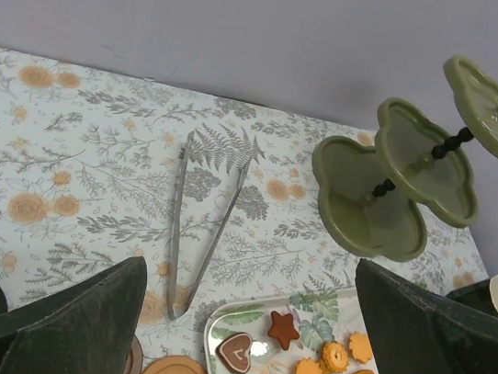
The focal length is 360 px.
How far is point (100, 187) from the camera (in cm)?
47.0
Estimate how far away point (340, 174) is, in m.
0.685
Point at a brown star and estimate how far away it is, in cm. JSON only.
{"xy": [283, 331], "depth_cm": 47.5}
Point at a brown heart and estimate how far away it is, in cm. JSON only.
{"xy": [234, 348], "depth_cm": 44.6}
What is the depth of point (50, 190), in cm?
44.0
